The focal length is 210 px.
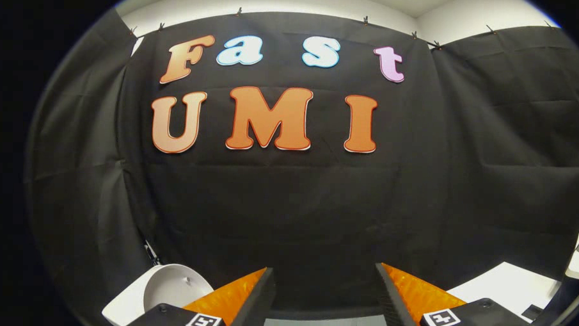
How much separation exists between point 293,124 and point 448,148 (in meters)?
0.963

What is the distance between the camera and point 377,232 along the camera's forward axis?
38.91 inches

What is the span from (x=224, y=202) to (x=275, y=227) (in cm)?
28.3

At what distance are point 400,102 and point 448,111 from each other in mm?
374

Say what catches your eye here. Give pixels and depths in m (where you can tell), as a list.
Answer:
- white toilet lid (176,285): 0.426 m
- flat white panel (505,287)
- white block (125,309)

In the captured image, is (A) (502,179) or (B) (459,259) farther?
(B) (459,259)

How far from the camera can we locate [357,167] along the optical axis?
3.320 ft

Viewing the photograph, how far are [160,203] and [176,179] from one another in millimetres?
205

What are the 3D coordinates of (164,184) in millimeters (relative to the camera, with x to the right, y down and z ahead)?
(-665, 102, 962)

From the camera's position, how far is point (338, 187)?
3.262ft

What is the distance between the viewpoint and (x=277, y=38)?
101.1 cm

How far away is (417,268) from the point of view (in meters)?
0.967

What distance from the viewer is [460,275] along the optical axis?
789 mm

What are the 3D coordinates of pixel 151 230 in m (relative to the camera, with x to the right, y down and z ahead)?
(-0.830, 0.401, 0.966)

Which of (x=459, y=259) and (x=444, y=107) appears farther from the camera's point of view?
(x=444, y=107)

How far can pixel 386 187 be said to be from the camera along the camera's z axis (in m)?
1.013

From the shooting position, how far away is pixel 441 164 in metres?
1.025

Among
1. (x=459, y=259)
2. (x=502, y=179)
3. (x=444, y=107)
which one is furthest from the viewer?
(x=444, y=107)
